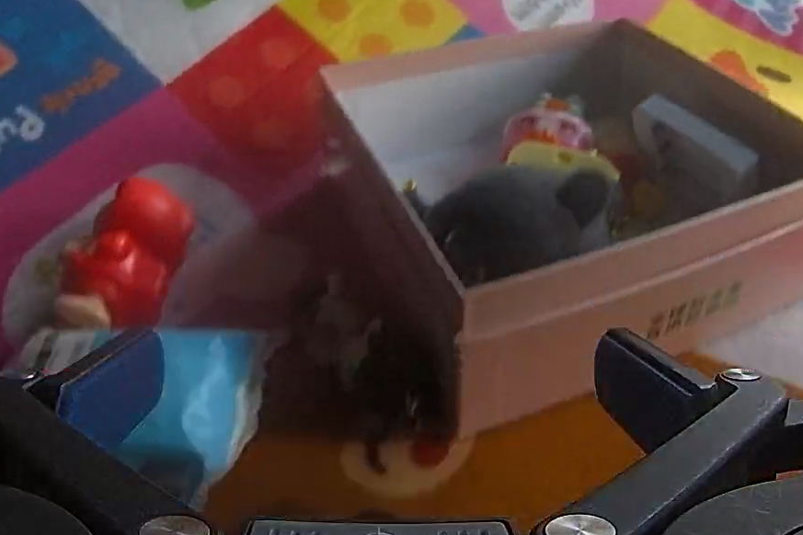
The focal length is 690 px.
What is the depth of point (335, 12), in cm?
45.9
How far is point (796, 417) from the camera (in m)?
0.09
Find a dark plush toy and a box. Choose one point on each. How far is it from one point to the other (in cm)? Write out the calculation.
Dark plush toy: pixel (513, 221), depth ≈ 22.8 cm
Box: pixel (513, 341), depth ≈ 21.4 cm
Gap across the image ≈ 3.8 cm
Depth gap = 22.8 - 21.4 = 1.4 cm
Total distance = sqrt(gap across the image^2 + depth gap^2) = sqrt(3.8^2 + 1.4^2) = 4.0 cm
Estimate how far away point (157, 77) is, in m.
0.41
